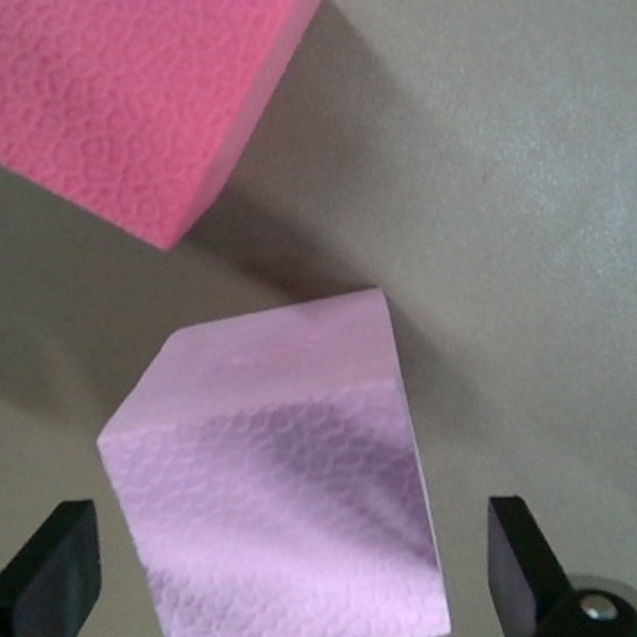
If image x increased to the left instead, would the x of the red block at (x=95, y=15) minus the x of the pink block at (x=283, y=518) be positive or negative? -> positive
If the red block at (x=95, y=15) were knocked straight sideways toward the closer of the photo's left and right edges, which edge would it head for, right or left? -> left
